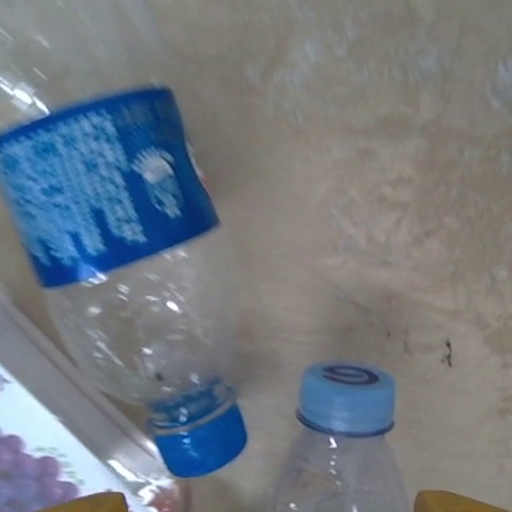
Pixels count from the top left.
- If the gripper were directly over the blue label at pixel <104, 191> but should be over the blue cap at pixel <347, 400>, which way should it shift to correct the error, left or right?
- right
- Is the list [the blue label at pixel <104, 191>, the blue cap at pixel <347, 400>] already sorted by image x from smallest to largest, with x growing rightward?
- yes
- If this photo were turned upside down, which would then appear higher in it: the blue label at pixel <104, 191> or the blue cap at pixel <347, 400>?
- the blue cap
- Which side of the photo, bottom or top, should a crop start from so that the blue label at pixel <104, 191> disappears before the blue cap at pixel <347, 400>?
- top
